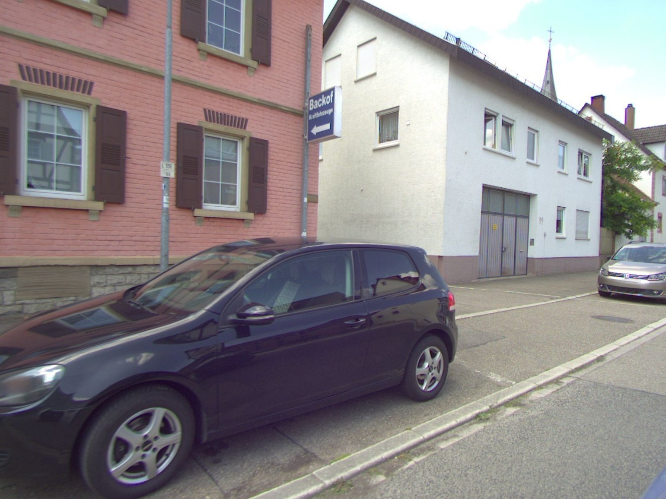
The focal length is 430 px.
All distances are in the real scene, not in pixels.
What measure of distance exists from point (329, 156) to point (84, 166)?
11.8 metres

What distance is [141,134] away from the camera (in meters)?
7.65

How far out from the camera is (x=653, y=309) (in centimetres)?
991

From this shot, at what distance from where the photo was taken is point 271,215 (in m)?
9.52

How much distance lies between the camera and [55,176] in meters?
6.93

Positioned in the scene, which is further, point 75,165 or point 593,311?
point 593,311

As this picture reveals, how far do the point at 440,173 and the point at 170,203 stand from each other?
8.71m

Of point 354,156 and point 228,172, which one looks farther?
point 354,156

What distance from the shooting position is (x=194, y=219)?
27.3ft

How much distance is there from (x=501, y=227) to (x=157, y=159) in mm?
13089

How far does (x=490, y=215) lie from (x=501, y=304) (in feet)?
23.3

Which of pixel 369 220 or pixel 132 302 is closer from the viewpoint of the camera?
pixel 132 302

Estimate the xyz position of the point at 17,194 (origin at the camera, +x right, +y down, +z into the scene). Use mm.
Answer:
(-4681, -787, 6458)

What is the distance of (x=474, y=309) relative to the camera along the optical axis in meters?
8.78

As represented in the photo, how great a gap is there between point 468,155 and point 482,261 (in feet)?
12.7

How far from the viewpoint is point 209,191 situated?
882cm

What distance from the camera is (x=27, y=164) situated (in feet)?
22.0

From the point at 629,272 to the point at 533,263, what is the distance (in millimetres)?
6623

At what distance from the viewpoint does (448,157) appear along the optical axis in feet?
44.4

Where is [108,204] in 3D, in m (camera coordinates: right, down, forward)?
(-3.81, -0.74, 7.35)

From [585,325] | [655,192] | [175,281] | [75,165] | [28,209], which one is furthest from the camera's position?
[655,192]

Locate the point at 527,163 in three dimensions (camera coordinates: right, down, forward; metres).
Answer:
(7.79, -3.32, 17.04)

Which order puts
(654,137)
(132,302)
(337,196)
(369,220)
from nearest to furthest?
(132,302), (369,220), (337,196), (654,137)
